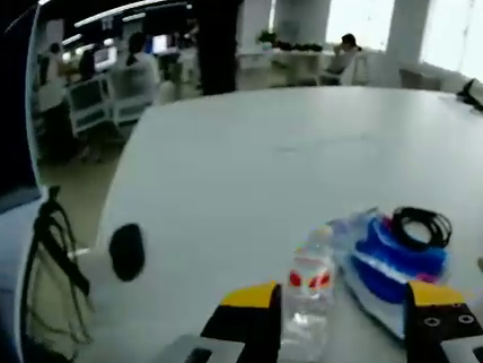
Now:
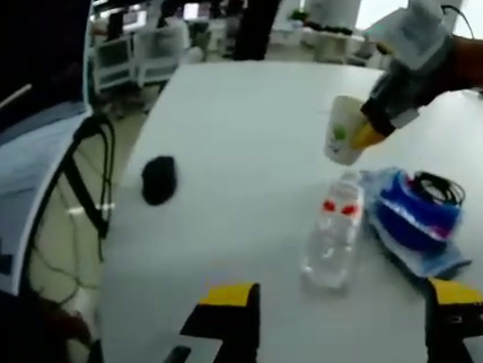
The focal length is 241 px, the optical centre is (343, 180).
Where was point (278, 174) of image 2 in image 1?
[243, 235]
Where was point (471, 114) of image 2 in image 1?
[450, 122]
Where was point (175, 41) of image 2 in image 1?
[146, 77]
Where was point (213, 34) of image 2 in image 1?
[185, 65]
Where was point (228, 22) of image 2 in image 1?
[196, 51]
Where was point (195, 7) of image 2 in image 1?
[163, 39]
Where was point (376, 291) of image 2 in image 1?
[358, 357]
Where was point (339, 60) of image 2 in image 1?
[312, 80]
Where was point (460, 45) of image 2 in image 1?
moved
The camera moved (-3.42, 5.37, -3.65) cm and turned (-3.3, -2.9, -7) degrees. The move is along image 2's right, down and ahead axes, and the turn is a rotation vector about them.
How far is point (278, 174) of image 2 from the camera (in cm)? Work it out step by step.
Same point in image 1: (243, 235)
Lens distortion: too large to triangulate
Depth by eye ≈ 38.0 cm
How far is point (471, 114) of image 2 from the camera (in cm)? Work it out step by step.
Same point in image 1: (450, 122)
Lens distortion: too large to triangulate
Depth by eye ≈ 100.9 cm
